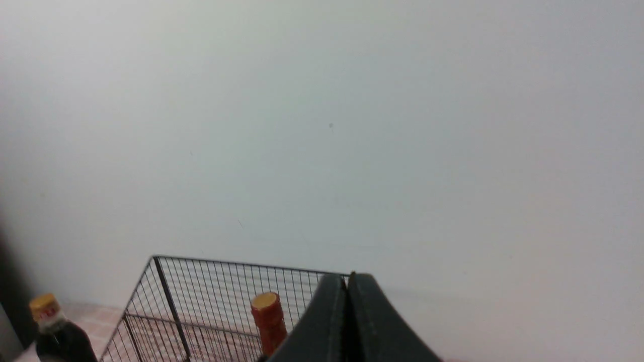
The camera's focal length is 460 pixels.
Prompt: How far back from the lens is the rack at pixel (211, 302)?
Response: About 93.8 cm.

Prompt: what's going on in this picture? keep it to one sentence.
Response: a black wire basket stands against a plain pale wall, with a dark bottle with an orange cap at the left and the dark tip of a gripper poking in at the bottom.

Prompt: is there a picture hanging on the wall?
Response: no, the wall is bare.

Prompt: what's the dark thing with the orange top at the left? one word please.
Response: bottle

